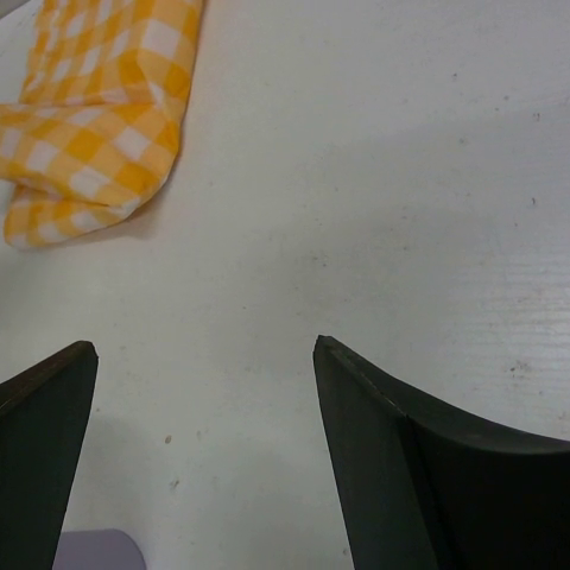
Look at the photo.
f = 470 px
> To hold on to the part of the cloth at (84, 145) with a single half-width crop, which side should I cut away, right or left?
Right
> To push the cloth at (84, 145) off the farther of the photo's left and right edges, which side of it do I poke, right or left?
Left
